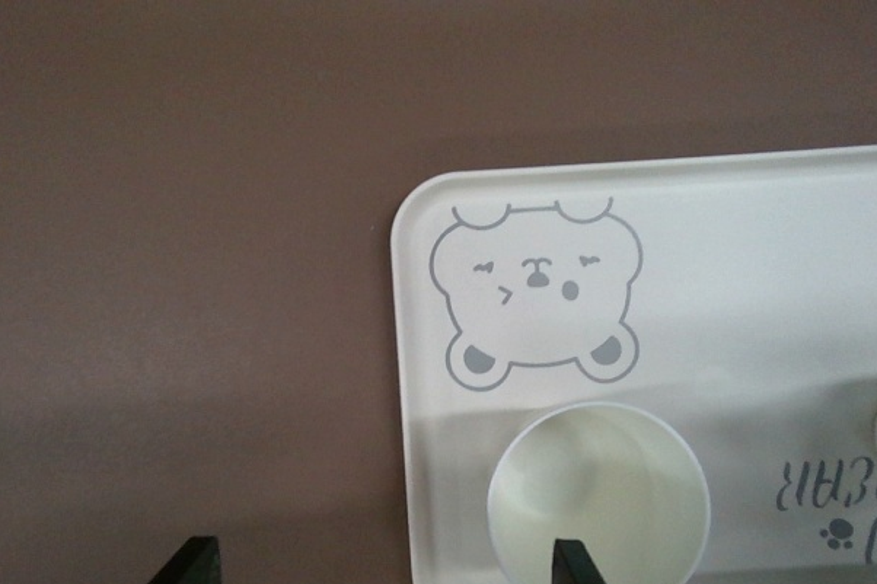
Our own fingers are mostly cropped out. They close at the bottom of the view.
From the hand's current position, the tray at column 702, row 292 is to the right.
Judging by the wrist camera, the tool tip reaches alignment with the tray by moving up.
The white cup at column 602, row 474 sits 10.7 inches from the camera.
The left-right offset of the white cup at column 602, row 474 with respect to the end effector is 3.9 inches to the right.
